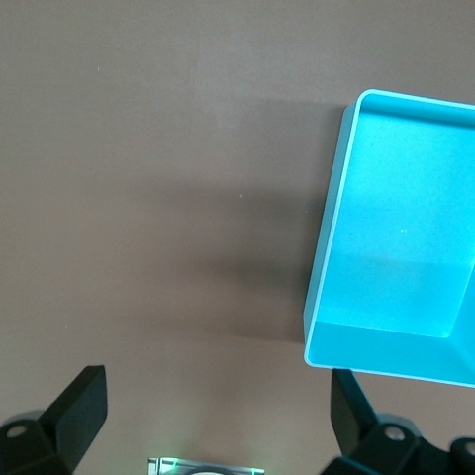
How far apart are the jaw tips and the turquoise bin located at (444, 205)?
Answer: 44.7 cm
